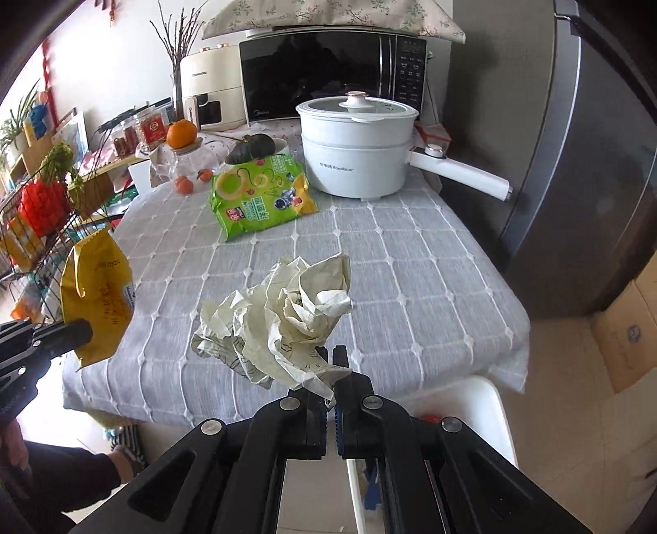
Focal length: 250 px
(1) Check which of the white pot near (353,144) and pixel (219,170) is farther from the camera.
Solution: pixel (219,170)
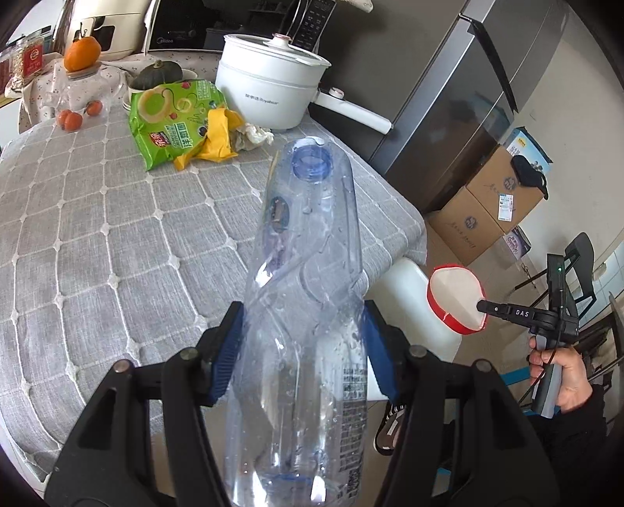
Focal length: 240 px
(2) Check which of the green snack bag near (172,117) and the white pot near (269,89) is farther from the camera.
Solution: the white pot
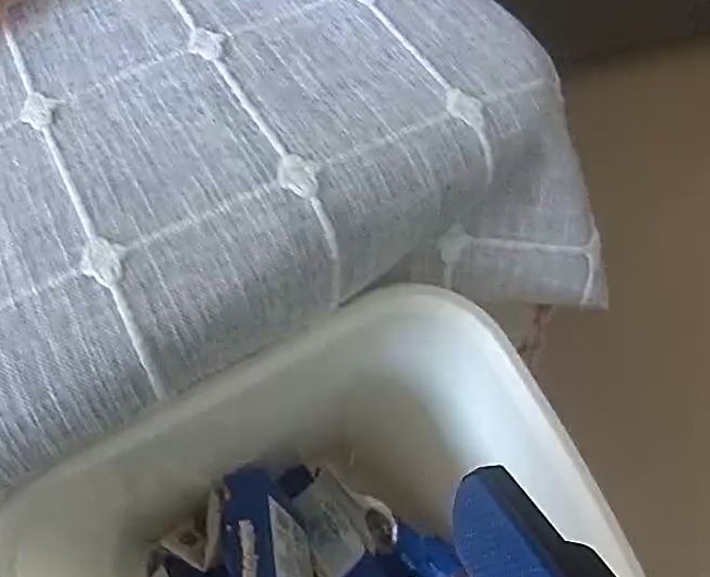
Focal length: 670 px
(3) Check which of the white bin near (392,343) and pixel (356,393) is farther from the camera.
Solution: pixel (356,393)
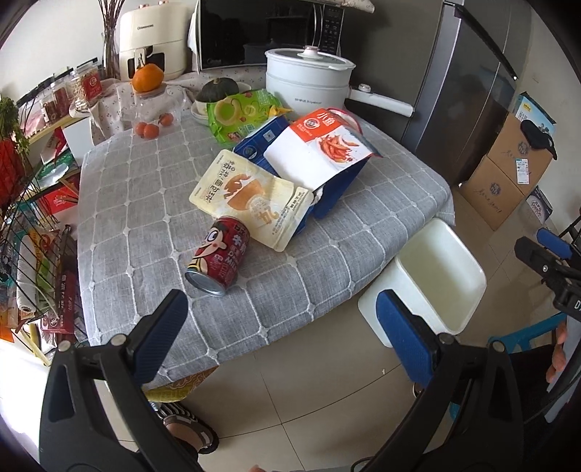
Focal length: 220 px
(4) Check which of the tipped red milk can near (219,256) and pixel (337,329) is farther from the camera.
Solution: pixel (337,329)
